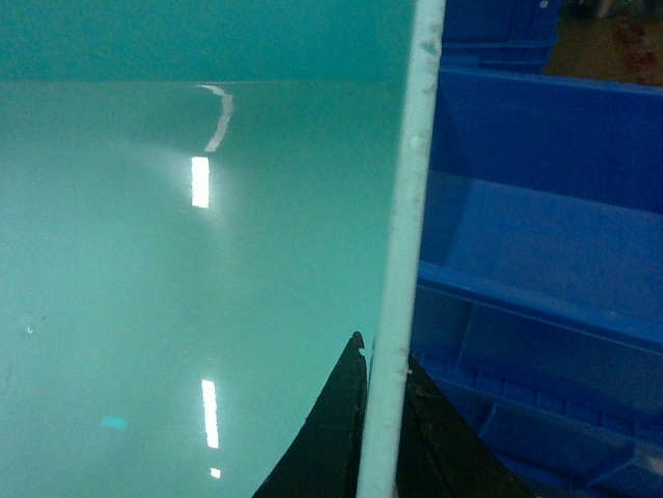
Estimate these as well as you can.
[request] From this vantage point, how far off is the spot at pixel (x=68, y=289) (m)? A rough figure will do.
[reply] 0.17
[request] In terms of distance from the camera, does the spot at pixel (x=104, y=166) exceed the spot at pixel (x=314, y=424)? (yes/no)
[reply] Yes.
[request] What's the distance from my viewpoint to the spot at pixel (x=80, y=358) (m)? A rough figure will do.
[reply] 0.17
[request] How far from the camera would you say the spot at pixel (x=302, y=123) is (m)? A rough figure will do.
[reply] 0.16
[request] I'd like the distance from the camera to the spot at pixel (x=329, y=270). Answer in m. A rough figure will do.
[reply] 0.15
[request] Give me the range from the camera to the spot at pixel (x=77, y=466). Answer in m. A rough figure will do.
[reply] 0.16
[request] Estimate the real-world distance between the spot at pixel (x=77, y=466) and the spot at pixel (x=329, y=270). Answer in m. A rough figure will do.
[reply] 0.12
